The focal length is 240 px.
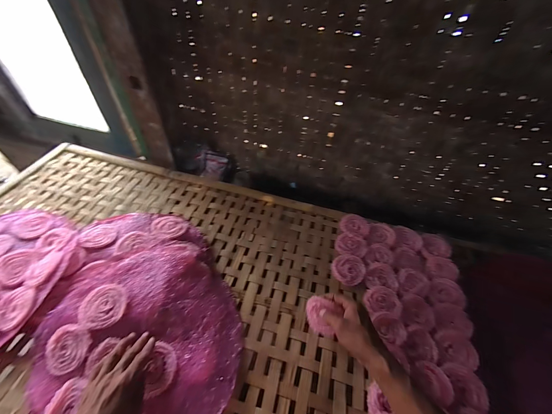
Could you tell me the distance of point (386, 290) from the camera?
20.99 inches

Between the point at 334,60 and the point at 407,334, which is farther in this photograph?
the point at 334,60

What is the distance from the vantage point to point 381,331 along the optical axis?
48.1 centimetres

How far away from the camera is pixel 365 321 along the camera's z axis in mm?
392

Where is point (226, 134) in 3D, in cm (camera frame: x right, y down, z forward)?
(-16.5, -24.0, 79.8)

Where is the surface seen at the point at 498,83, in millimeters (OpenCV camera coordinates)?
(447, -249, 484)

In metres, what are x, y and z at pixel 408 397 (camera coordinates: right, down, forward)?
(0.179, 0.258, 0.326)

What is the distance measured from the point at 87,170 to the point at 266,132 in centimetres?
53.4

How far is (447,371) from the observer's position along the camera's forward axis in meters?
0.445

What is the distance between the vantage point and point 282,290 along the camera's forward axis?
0.527m

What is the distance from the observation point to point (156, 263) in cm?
51.0

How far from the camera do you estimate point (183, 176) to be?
710mm

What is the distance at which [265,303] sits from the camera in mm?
510

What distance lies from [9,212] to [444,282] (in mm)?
1046

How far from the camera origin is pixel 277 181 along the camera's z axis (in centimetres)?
88.0

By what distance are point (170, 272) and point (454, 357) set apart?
1.901 ft

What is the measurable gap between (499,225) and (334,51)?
0.723 m

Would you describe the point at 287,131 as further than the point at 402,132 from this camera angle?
Yes

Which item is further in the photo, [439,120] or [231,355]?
[439,120]

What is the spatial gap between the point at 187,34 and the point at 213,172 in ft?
1.335

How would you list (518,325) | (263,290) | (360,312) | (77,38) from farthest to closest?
(518,325) → (77,38) → (263,290) → (360,312)

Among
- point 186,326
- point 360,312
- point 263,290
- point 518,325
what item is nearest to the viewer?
point 360,312

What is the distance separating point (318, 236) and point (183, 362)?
0.391 metres
